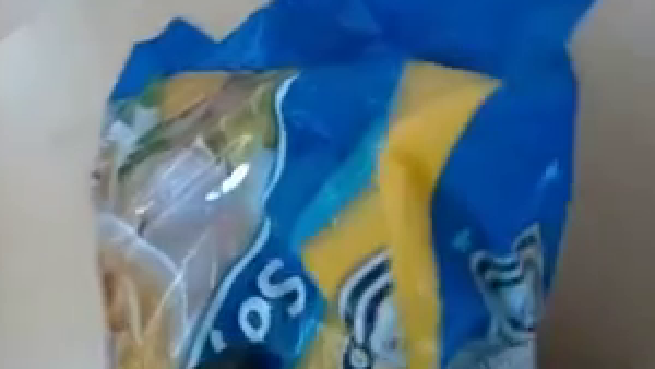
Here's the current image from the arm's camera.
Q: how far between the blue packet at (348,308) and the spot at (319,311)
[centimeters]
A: Estimated: 0.4 centimetres.
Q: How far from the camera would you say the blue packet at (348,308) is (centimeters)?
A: It's about 8.8 centimetres away.
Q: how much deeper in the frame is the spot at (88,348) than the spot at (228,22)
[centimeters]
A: It's 2.6 centimetres farther away.
